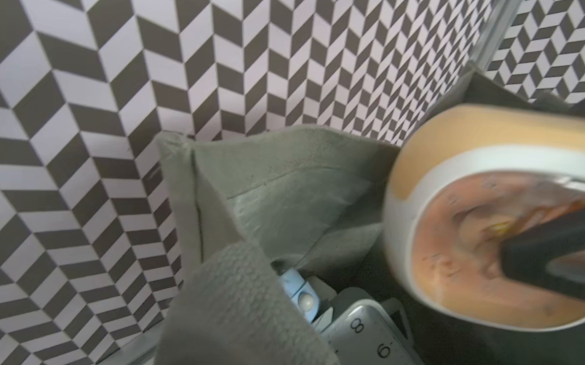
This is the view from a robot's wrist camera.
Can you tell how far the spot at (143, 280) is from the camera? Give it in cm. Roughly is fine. Roughly 36 centimeters
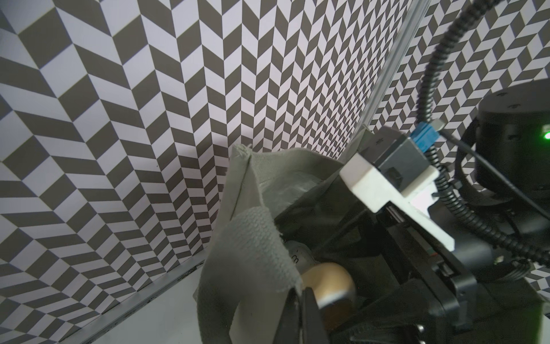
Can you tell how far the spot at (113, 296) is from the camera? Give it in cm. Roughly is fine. Roughly 33 centimeters
